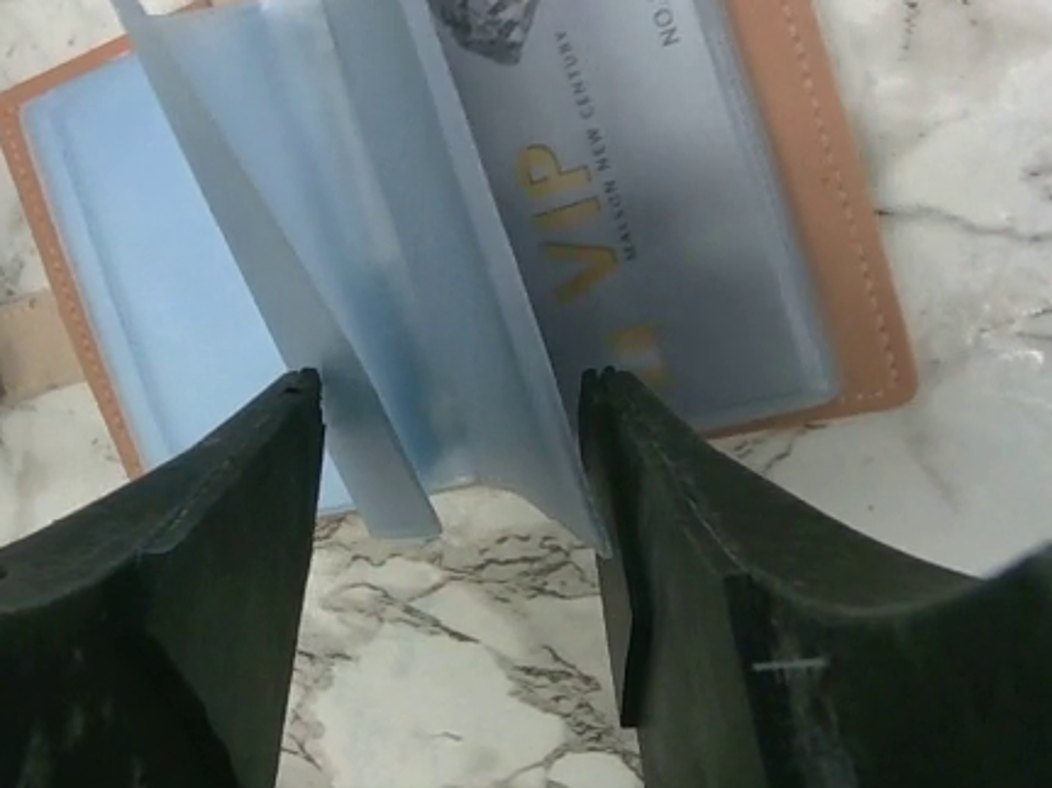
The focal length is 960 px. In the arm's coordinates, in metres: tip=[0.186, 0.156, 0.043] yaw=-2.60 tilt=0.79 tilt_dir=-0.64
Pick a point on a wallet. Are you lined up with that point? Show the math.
Wallet: pixel (513, 142)
Going straight down, the gripper lands at: (474, 387)
Gap right in the image ≈ 0.002 m
Gap up in the image ≈ 0.040 m
Image right, in the arm's axes = (cos(yaw), sin(yaw)) = (cos(-2.60), sin(-2.60)) = (-0.857, -0.516)
Image up, in the arm's axes = (-sin(yaw), cos(yaw)) = (0.516, -0.857)
Move = gap right · image right + gap up · image up = 0.002 · (-0.857, -0.516) + 0.040 · (0.516, -0.857) = (0.019, -0.035) m
New position = tip + move = (0.186, 0.156) + (0.019, -0.035) = (0.205, 0.121) m
Distance to move = √(0.019² + (-0.035)²) = 0.040 m
Lined up (within 0.02 m)? 0.040 ≥ 0.02, so no
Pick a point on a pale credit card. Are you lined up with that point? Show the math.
Pale credit card: pixel (643, 211)
Going straight down, the gripper lands at: (474, 387)
Gap right in the image ≈ 0.024 m
Gap up in the image ≈ 0.028 m
Image right, in the arm's axes = (cos(yaw), sin(yaw)) = (cos(-2.60), sin(-2.60)) = (-0.857, -0.516)
Image up, in the arm's axes = (-sin(yaw), cos(yaw)) = (0.516, -0.857)
Move = gap right · image right + gap up · image up = 0.024 · (-0.857, -0.516) + 0.028 · (0.516, -0.857) = (-0.006, -0.036) m
New position = tip + move = (0.186, 0.156) + (-0.006, -0.036) = (0.180, 0.120) m
Distance to move = √((-0.006)² + (-0.036)²) = 0.036 m
Lined up (within 0.02 m)? 0.036 ≥ 0.02, so no
